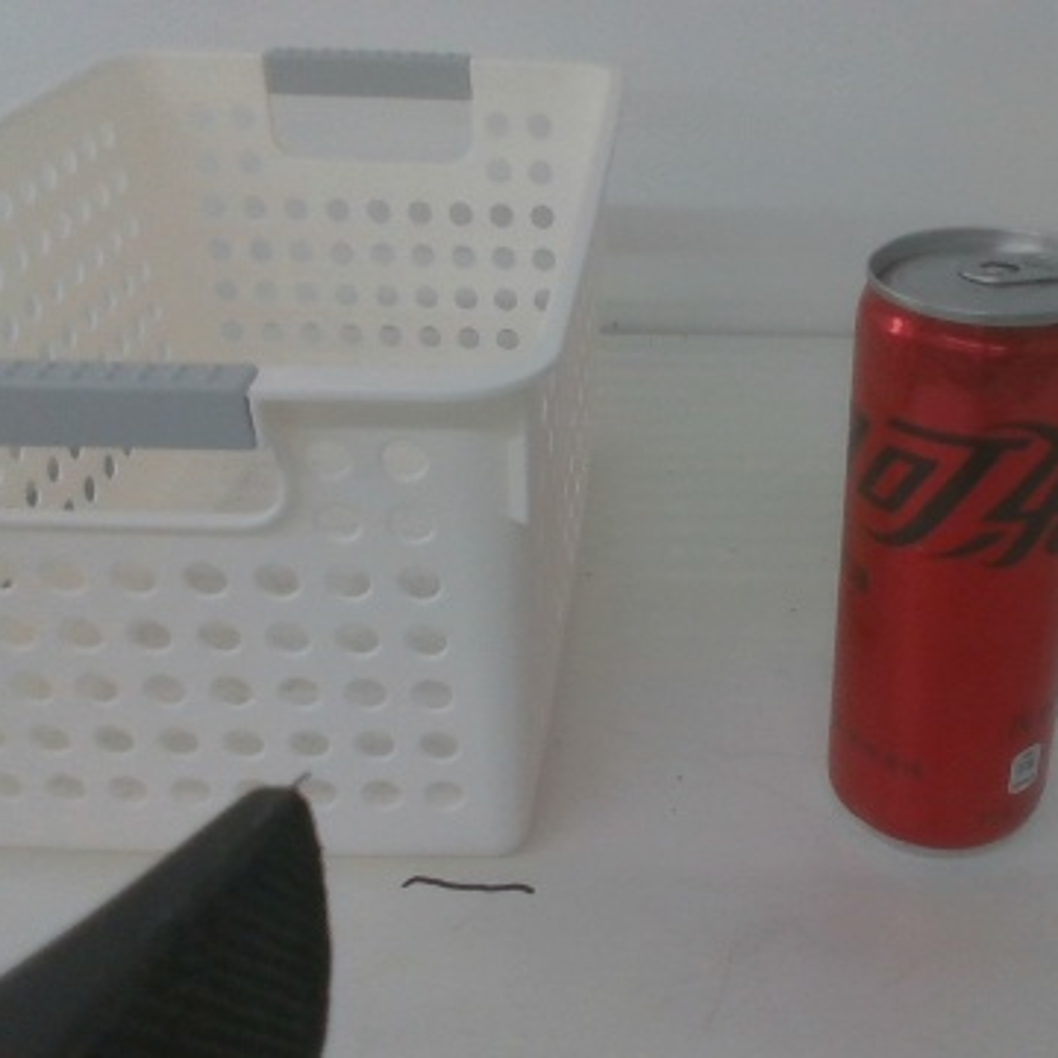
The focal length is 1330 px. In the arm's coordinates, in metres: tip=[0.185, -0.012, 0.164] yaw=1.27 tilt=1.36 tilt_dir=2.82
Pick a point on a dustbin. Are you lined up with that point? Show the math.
Dustbin: pixel (133, 633)
Going straight down, the gripper lands: below the image
Offset right in the image: about -0.115 m
Offset up in the image: about 0.145 m
Image right, in the arm's axes = (cos(yaw), sin(yaw)) = (cos(1.27), sin(1.27)) = (0.296, 0.955)
Image up, in the arm's axes = (-sin(yaw), cos(yaw)) = (-0.955, 0.296)
Move = offset right * image right + offset up * image up = -0.115 * (0.296, 0.955) + 0.145 * (-0.955, 0.296) = (-0.173, -0.067) m
Target = tip + move = (0.185, -0.012) + (-0.173, -0.067) = (0.012, -0.079) m
Distance to move = sqrt((-0.173)^2 + (-0.067)^2) = 0.186 m
Lined up (within 0.02 m)? 0.186 >= 0.02, so no
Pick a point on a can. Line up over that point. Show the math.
Can: pixel (968, 545)
Going straight down, the gripper lands: below the image
Offset right in the image: about 0.061 m
Offset up in the image: about 0.154 m
Image right, in the arm's axes = (cos(yaw), sin(yaw)) = (cos(1.27), sin(1.27)) = (0.296, 0.955)
Image up, in the arm's axes = (-sin(yaw), cos(yaw)) = (-0.955, 0.296)
Move = offset right * image right + offset up * image up = 0.061 * (0.296, 0.955) + 0.154 * (-0.955, 0.296) = (-0.129, 0.104) m
Target = tip + move = (0.185, -0.012) + (-0.129, 0.104) = (0.056, 0.092) m
Distance to move = sqrt((-0.129)^2 + 0.104^2) = 0.166 m
Lined up before moving (within 0.02 m)? 0.166 >= 0.02, so no
